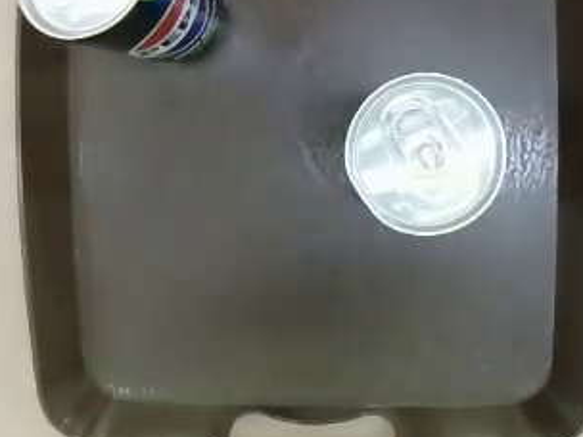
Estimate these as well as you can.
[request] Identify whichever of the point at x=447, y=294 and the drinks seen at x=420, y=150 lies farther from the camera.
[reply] point at x=447, y=294
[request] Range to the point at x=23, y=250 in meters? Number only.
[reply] 0.336
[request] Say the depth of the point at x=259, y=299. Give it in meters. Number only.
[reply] 0.349
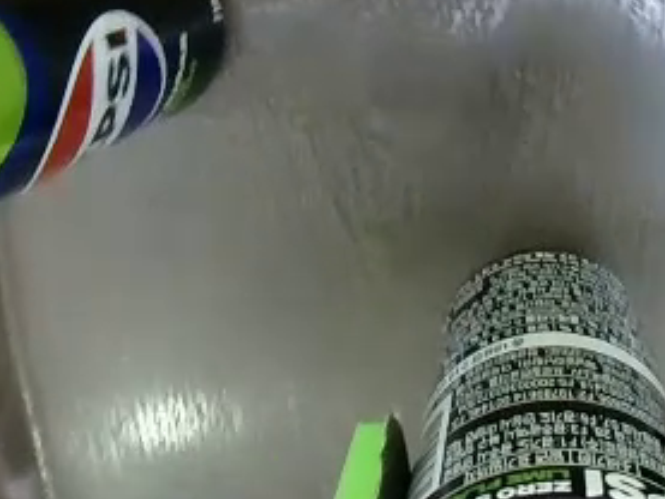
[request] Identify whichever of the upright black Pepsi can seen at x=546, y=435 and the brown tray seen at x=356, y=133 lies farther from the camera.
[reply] brown tray
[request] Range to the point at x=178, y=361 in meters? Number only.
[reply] 0.268
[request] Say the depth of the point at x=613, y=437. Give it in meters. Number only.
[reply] 0.115
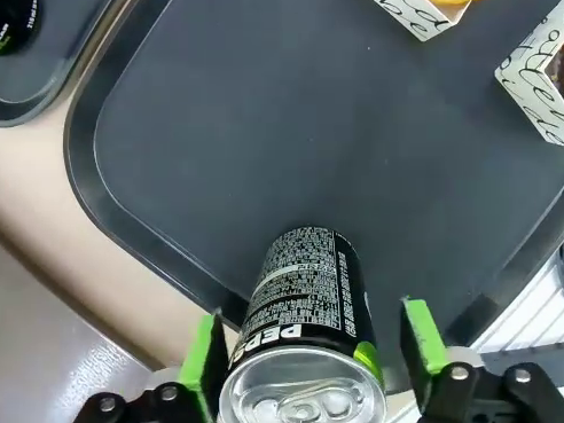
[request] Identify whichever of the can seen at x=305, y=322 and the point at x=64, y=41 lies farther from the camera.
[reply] point at x=64, y=41
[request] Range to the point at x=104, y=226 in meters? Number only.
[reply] 0.221
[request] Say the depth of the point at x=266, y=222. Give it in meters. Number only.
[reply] 0.225
